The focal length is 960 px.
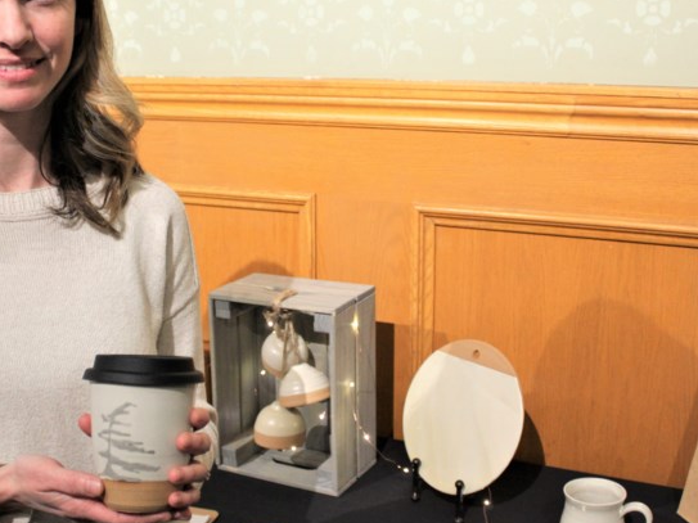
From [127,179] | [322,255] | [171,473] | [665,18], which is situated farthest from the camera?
[322,255]

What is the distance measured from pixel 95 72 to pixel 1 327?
33 cm

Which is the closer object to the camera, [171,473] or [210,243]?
[171,473]

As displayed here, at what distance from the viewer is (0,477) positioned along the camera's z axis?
929 millimetres

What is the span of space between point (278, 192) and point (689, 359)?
0.81 metres

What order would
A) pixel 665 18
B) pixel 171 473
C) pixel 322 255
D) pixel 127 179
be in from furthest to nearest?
pixel 322 255
pixel 665 18
pixel 127 179
pixel 171 473

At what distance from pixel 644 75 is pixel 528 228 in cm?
31

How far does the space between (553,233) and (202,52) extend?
2.60 feet

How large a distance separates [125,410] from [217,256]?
1096 mm

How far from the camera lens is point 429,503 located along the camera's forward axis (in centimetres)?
158

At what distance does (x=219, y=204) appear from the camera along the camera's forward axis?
1927mm

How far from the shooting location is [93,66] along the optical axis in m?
1.11

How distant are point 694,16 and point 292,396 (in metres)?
0.89

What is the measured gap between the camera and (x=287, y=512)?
1.55 metres

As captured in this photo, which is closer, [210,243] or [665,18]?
[665,18]

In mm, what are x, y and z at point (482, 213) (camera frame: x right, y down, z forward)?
(234, -83, 1680)

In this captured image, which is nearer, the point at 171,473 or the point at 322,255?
the point at 171,473

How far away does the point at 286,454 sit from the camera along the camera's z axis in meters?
1.71

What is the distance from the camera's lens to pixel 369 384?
169 centimetres

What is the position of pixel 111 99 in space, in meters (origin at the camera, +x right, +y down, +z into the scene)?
(-0.28, -0.19, 1.11)

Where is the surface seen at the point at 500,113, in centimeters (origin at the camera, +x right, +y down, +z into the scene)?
(26, -25, 165)

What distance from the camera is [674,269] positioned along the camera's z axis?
5.16 ft

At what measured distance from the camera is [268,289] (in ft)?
5.48
